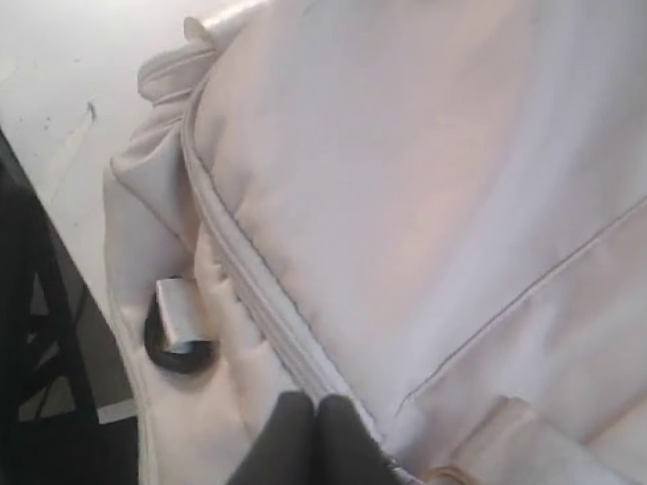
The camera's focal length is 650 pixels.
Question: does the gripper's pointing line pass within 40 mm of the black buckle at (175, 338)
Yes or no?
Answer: No

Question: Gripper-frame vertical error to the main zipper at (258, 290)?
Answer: 26 mm down

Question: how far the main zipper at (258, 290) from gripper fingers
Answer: Approximately 141 mm

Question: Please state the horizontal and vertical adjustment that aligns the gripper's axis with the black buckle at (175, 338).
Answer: 58 mm left / 53 mm down

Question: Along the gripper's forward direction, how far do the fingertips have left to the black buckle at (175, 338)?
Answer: Approximately 149 mm

